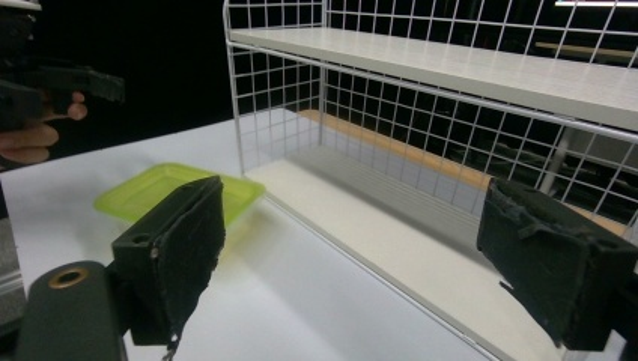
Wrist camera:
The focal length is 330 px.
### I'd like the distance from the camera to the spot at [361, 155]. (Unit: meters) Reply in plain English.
From where the picture was taken, the spot at [361, 155] is about 0.542 meters away.

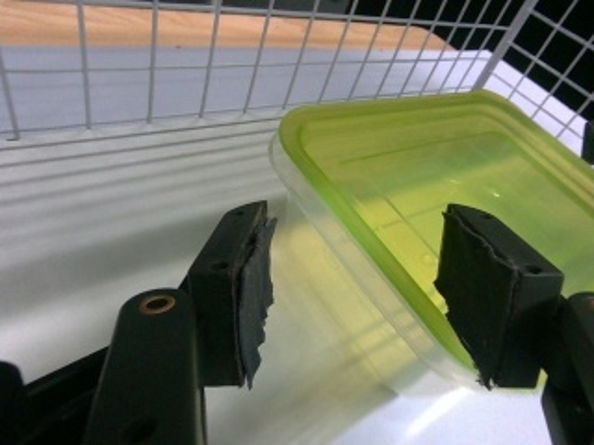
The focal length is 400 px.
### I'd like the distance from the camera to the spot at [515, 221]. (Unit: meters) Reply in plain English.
From where the picture was taken, the spot at [515, 221] is about 0.181 meters away.

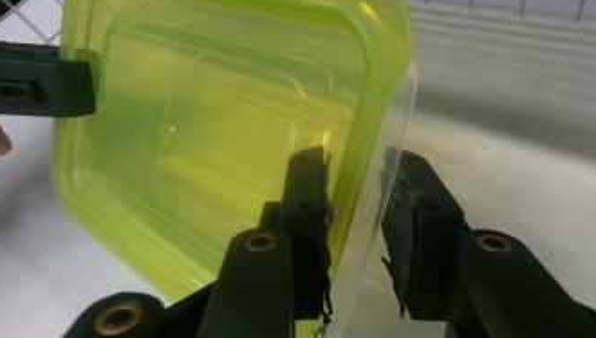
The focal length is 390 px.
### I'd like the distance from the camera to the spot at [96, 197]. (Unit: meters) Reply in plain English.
From where the picture was taken, the spot at [96, 197] is about 0.187 meters away.

